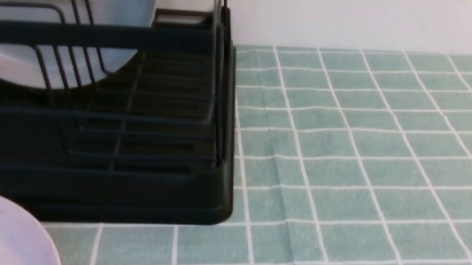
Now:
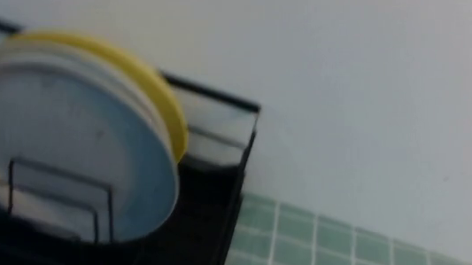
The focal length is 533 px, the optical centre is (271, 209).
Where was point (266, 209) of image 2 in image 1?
[264, 52]
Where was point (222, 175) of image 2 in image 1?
[205, 27]
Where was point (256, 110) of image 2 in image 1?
out of view
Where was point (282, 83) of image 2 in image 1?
out of view
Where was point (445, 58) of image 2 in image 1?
out of view
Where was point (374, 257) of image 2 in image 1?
[391, 66]
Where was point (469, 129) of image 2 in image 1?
out of view
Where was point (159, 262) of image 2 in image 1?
[164, 102]
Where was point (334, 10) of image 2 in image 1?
out of view
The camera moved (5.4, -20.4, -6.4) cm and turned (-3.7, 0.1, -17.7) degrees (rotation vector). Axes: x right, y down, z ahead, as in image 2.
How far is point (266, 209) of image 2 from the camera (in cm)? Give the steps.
In image 1: (264, 52)
Lens distortion: small
Without the rotation = (264, 52) rotated by (3.7, -0.1, 17.7) degrees = (317, 20)
Disparity in y = 20 - 209 = -189 px
Pixels from centre = 20 - 209 = -189 px
Depth = (focal length * move down - pixels from centre * move ahead) / disparity = (533 * (-20.4) - (-189) * (-6.4)) / (-189) = (-10873.2 - 1209.6) / (-189) = -12082.8 / (-189) = 63.9 cm
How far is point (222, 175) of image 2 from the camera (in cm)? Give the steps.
In image 1: (205, 27)
Lens distortion: small
Without the rotation = (205, 27) rotated by (3.7, -0.1, 17.7) degrees = (268, -24)
Disparity in y = -24 - 175 = -199 px
Pixels from centre = -24 - 209 = -233 px
Depth = (focal length * move down - pixels from centre * move ahead) / disparity = (533 * (-20.4) - (-233) * (-6.4)) / (-199) = (-10873.2 - 1491.2) / (-199) = -12364.4 / (-199) = 62.1 cm
